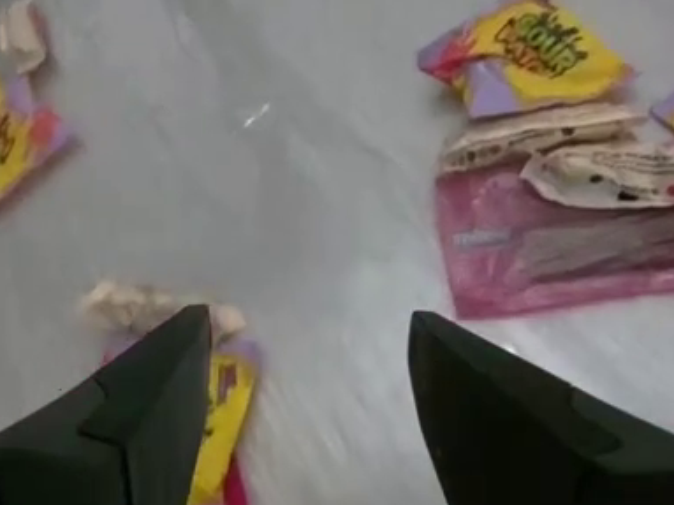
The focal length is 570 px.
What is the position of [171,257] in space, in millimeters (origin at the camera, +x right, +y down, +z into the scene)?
(-85, 3, 284)

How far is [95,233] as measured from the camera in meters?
0.299

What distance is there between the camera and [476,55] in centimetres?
27.1

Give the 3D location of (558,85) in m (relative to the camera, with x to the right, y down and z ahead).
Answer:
(0.096, -0.074, 0.261)

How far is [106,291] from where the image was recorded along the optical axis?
265mm

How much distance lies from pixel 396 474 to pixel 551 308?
0.090 metres

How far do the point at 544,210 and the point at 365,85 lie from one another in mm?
112

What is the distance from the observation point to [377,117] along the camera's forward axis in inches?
11.50

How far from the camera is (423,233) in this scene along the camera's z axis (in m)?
0.264

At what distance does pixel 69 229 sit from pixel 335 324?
0.162 meters

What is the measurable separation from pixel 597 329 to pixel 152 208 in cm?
21.5

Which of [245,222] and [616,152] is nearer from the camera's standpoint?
[616,152]

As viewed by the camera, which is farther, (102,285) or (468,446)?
(102,285)

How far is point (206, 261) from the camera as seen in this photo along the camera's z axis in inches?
11.00

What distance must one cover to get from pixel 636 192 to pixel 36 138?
1.017 ft

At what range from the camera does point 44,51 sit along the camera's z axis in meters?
0.352

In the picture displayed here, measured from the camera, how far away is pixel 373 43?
12.24 inches

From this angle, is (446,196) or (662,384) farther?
(446,196)

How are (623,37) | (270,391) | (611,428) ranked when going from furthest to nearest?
(623,37) > (270,391) > (611,428)

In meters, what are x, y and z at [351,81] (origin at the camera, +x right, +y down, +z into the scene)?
(0.007, -0.091, 0.304)

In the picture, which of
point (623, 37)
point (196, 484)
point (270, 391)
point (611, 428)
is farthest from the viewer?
point (623, 37)

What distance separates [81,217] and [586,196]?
0.251 meters

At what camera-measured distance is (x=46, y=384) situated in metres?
0.270
